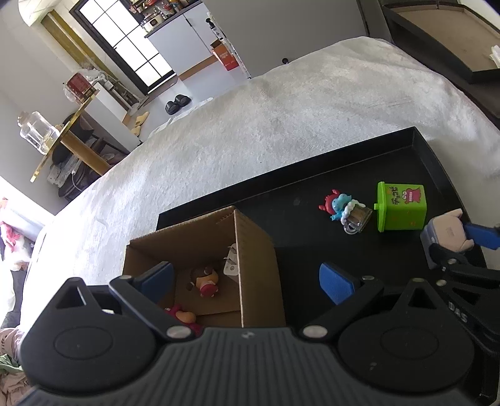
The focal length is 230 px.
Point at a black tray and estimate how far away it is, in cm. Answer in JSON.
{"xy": [282, 199], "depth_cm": 30.0}
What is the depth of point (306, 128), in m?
0.361
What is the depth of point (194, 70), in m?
2.165
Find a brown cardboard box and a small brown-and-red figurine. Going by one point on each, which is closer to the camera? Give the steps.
Brown cardboard box: at (252, 302), depth ≈ 16.8 cm
Small brown-and-red figurine: at (203, 278), depth ≈ 25.3 cm
Depths: 16.8 < 25.3
Closer: brown cardboard box
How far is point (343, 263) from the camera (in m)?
0.224
